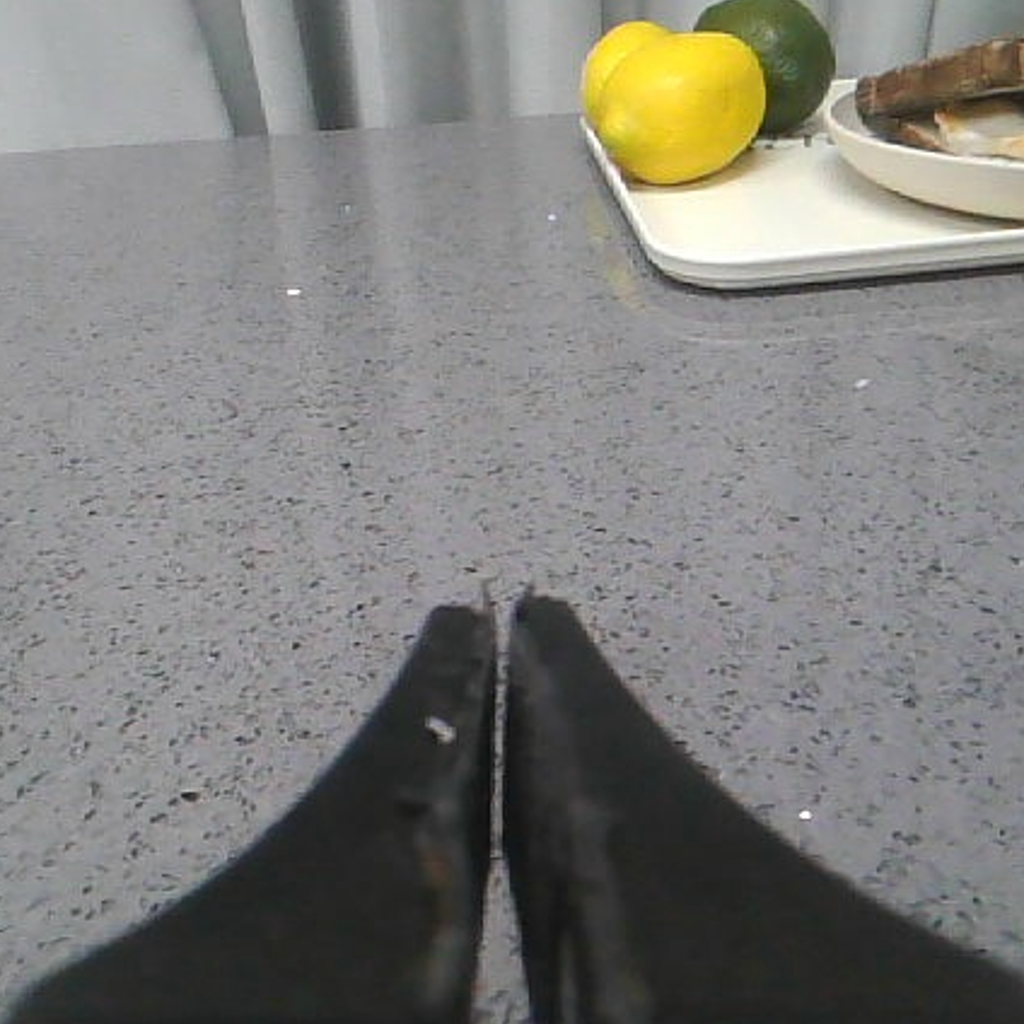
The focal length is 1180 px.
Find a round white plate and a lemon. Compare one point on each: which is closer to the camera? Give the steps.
Round white plate: pixel (1003, 189), depth ~ 42.6 cm
Lemon: pixel (679, 105), depth ~ 49.5 cm
Comparison: 42.6 < 49.5
Closer to the camera: round white plate
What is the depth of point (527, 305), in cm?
41.7
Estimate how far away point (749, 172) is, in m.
0.535
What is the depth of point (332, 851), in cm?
7.4
